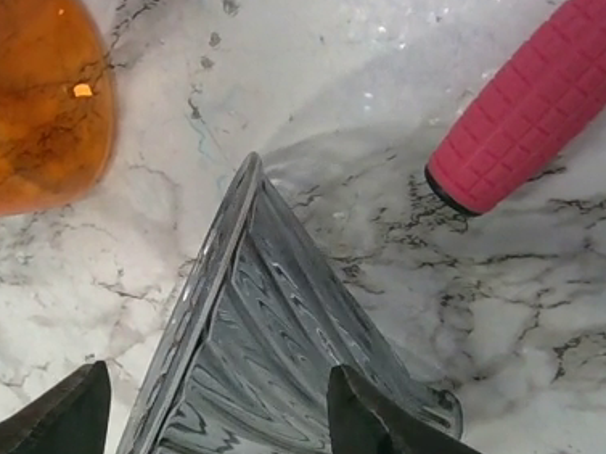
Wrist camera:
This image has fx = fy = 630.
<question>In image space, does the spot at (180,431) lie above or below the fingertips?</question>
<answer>below</answer>
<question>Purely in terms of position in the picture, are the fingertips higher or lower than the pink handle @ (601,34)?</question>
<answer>lower</answer>
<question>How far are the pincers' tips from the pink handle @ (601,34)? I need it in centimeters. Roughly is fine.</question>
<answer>approx. 11 cm</answer>
